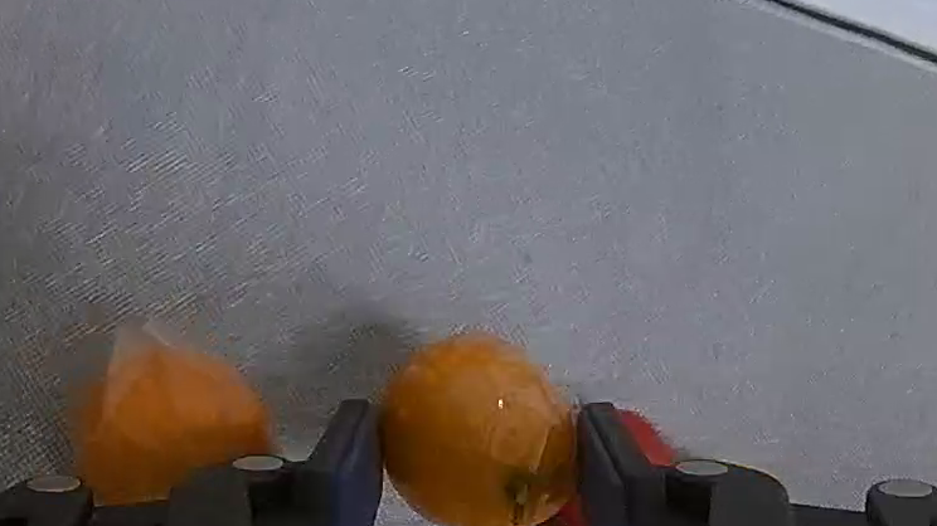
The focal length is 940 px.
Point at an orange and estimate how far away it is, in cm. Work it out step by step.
Pixel: (477, 427)
Edges: (415, 356), (540, 523)
Size in the image = √((540 − 415)² + (523 − 356)²) = 209 px
True size ≈ 3.4 cm
Depth = focal length × true size / size in the image = 940 × 3.4 / 209 = 15.3 cm
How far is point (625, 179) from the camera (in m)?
0.245
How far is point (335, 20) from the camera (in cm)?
23.5
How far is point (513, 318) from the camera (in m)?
0.219
